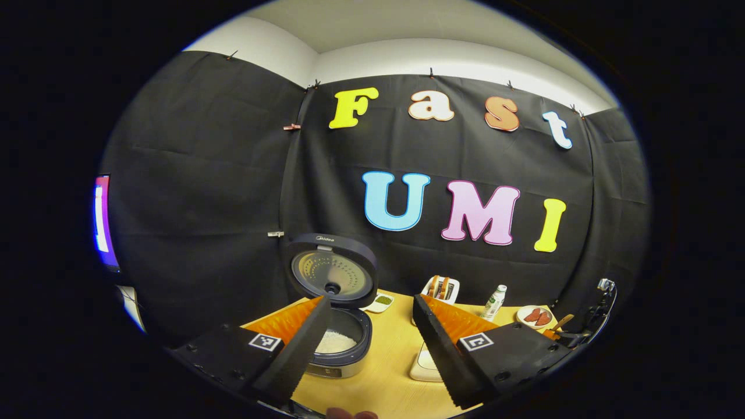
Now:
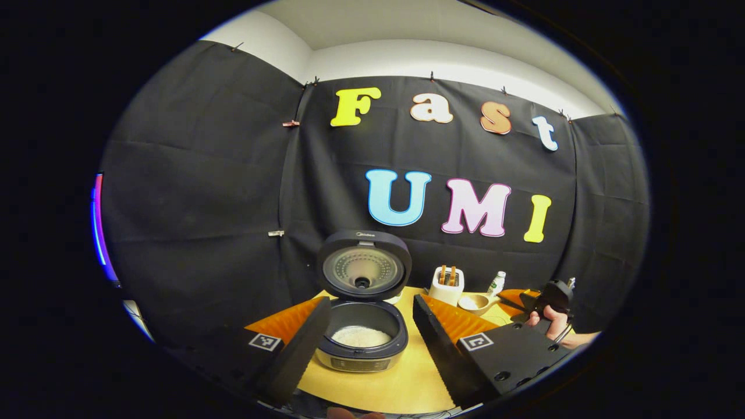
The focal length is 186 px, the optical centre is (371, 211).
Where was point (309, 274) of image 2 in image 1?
hidden
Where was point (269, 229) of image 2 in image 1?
[268, 230]
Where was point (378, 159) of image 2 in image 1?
[375, 160]
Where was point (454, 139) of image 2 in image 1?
[455, 138]
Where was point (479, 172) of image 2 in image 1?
[483, 173]
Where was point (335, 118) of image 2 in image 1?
[333, 120]
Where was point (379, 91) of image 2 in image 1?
[376, 91]
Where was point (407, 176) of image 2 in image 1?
[405, 178]
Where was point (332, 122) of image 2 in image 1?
[330, 124]
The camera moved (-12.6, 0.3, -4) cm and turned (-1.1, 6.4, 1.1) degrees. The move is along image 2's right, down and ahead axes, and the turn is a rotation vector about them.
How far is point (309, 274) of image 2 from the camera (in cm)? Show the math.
Same point in image 1: hidden, so can't triangulate
Estimated depth ≈ 107.8 cm
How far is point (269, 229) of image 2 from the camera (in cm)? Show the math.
Same point in image 1: (268, 230)
Lens distortion: too large to triangulate
Estimated depth ≈ 94.8 cm
